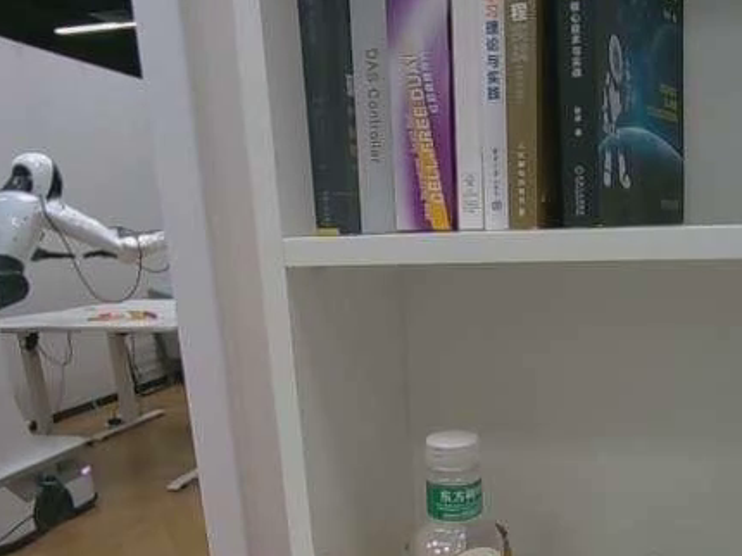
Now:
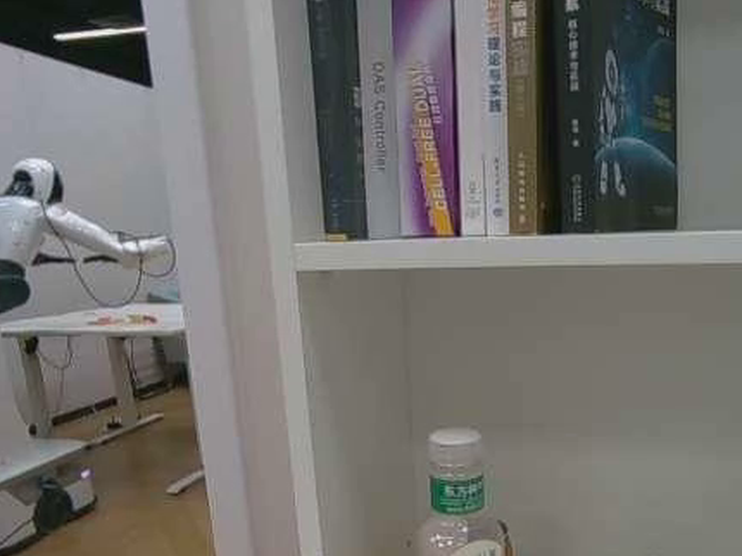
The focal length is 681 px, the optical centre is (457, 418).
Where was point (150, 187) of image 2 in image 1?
[151, 182]
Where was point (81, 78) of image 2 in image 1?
[81, 72]
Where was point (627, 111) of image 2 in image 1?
[632, 99]
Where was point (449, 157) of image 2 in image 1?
[445, 148]
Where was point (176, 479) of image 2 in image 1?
[178, 475]
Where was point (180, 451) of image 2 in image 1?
[181, 447]
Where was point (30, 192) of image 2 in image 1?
[29, 187]
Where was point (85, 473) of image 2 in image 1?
[85, 470]
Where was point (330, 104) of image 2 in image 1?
[321, 92]
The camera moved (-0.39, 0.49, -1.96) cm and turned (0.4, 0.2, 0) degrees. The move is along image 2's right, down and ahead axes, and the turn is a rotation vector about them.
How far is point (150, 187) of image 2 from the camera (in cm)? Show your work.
In image 1: (151, 182)
Lens distortion: small
With the camera's turn undone = (151, 182) rotated by (-0.4, -0.2, 0) degrees = (149, 187)
Shift in x = 149 − 150 = -1 px, too small to triangulate
Depth by eye ≈ 484.3 cm
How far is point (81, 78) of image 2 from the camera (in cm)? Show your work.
In image 1: (81, 72)
Lens distortion: small
With the camera's turn undone = (81, 72) rotated by (-0.4, -0.2, 0) degrees = (79, 77)
Shift in x = 79 − 81 = -2 px, too small to triangulate
Depth by eye ≈ 425.1 cm
